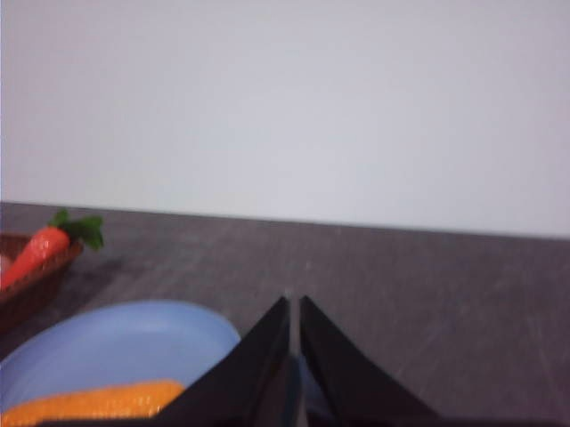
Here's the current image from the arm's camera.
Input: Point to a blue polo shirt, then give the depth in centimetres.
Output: no blue polo shirt visible
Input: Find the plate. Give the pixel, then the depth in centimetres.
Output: (115, 348), 39 cm
